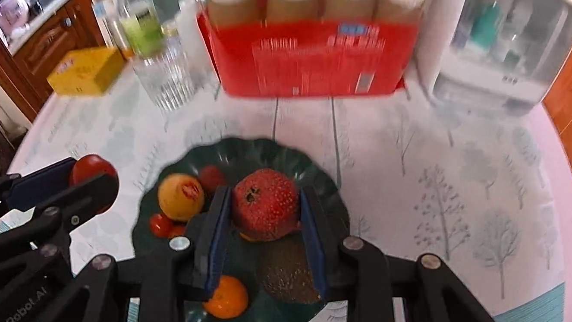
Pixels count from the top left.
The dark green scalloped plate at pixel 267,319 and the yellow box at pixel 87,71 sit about 20 in from each other.
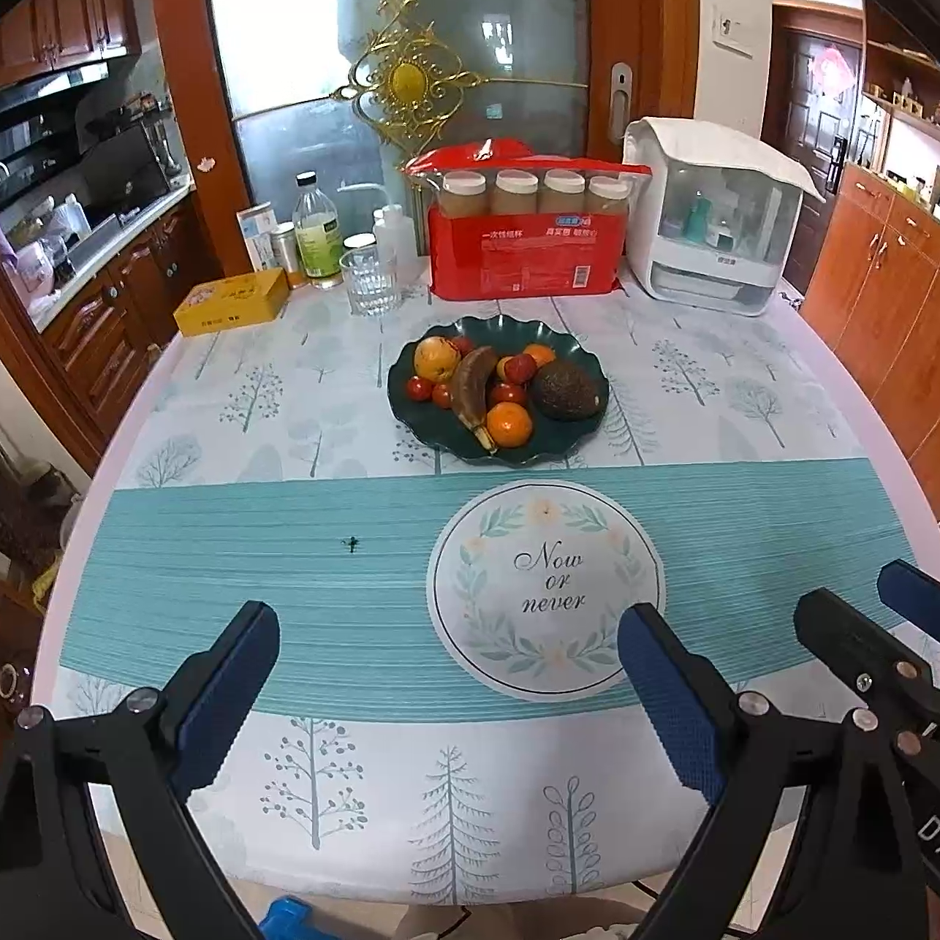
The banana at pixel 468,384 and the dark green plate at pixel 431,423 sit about 2 in from each other.
